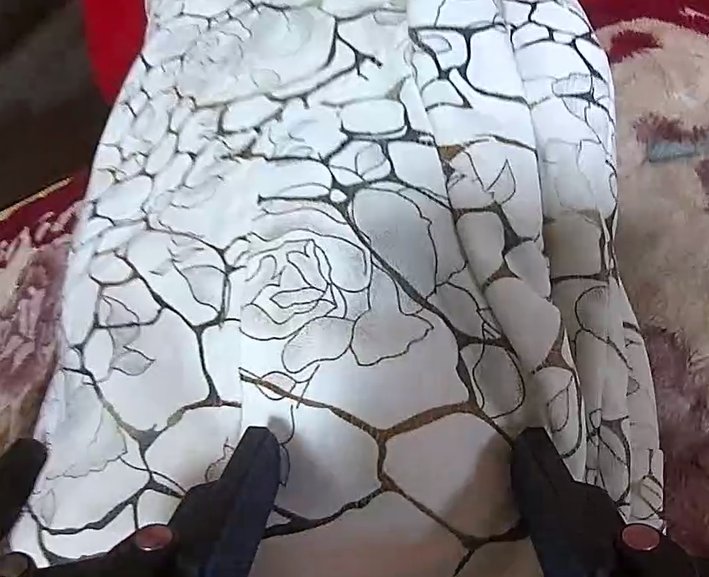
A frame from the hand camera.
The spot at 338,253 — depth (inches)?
5.2
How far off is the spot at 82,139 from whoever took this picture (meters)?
0.441
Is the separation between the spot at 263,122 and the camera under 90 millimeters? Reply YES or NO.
NO
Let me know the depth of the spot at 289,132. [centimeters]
16.0
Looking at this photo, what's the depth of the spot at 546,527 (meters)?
0.083
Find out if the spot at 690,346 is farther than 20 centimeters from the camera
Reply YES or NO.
NO
